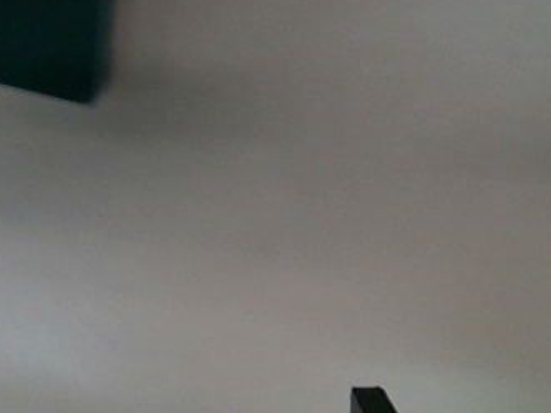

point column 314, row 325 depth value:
39.7 centimetres.
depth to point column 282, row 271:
37.7 centimetres.
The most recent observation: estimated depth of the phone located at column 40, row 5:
28.5 centimetres.
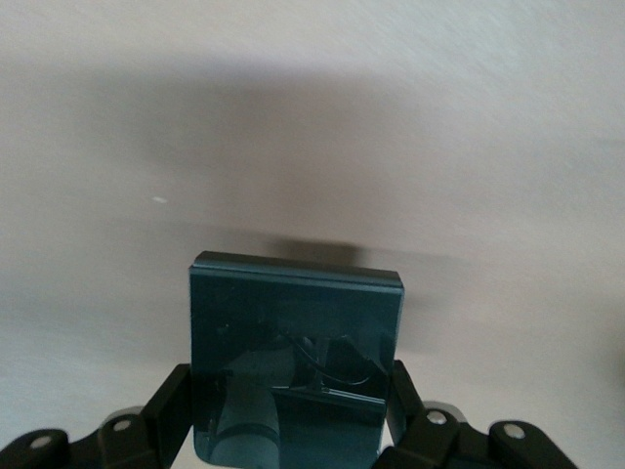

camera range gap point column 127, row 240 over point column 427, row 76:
3.2 centimetres.
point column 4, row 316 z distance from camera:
18.7 centimetres.
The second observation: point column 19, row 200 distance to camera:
16.2 centimetres.
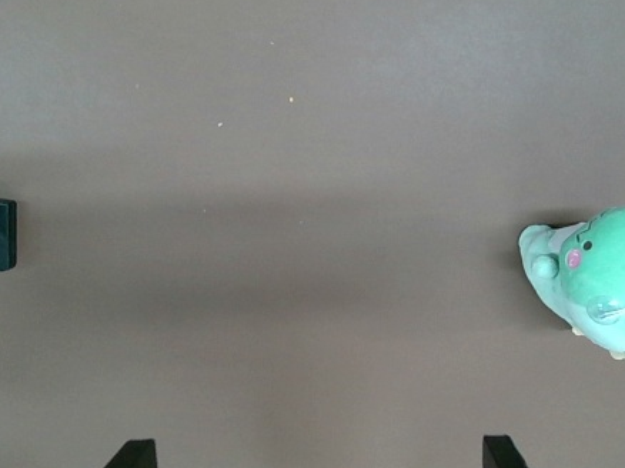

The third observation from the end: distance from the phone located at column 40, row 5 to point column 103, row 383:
28.4 centimetres.
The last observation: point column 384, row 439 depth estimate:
66.9 centimetres.
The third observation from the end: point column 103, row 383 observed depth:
46.2 centimetres.
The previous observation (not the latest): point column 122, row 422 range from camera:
10.8 centimetres.
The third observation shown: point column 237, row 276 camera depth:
64.9 centimetres.
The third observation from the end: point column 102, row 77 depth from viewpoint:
30.5 centimetres.
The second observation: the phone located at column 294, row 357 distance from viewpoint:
12.7 centimetres.
